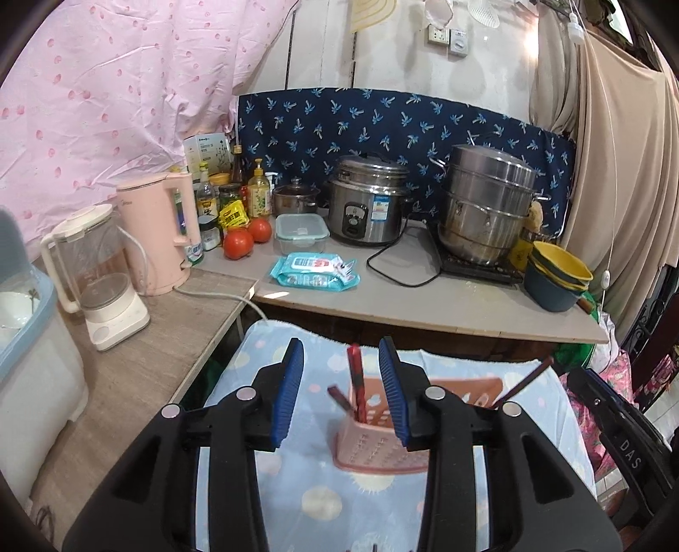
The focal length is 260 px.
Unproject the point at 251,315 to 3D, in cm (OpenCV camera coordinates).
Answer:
(-20.3, 9.3, 57.2)

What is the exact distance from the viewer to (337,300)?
0.57 meters

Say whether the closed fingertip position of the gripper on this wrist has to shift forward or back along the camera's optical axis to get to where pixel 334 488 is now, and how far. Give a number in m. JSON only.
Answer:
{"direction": "forward", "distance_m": 0.116}

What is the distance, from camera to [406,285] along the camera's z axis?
64.2 centimetres

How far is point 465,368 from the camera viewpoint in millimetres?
446

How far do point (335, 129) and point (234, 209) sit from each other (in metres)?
0.48

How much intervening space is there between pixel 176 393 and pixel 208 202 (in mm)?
623

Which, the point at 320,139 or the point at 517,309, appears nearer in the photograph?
the point at 517,309

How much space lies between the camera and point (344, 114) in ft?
2.78

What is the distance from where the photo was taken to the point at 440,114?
2.550 feet

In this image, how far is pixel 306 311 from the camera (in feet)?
1.84

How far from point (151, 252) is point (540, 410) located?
0.83m

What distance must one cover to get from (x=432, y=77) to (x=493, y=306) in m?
0.92

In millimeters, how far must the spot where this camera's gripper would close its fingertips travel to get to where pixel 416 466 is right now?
270

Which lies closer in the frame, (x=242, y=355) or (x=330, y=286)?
(x=242, y=355)

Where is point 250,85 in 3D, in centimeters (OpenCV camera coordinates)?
(-40.3, -85.5, 89.4)

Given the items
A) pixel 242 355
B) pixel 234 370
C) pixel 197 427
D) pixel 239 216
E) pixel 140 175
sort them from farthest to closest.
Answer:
pixel 239 216
pixel 140 175
pixel 242 355
pixel 234 370
pixel 197 427

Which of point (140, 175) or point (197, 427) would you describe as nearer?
point (197, 427)

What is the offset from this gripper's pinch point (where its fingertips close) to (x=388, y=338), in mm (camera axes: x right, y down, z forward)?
(22, -6, -14)

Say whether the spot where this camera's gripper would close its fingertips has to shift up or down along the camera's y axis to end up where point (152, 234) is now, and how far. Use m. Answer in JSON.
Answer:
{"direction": "up", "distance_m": 0.116}

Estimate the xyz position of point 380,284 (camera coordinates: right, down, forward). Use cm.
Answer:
(9.8, 2.2, 63.3)

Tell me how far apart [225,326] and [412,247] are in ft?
2.09

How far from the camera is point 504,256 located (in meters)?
0.67

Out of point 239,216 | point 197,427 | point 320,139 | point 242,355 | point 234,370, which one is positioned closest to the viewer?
point 197,427

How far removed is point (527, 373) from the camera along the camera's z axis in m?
0.43

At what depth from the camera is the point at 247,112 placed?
89.0cm

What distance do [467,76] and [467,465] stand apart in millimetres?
1233
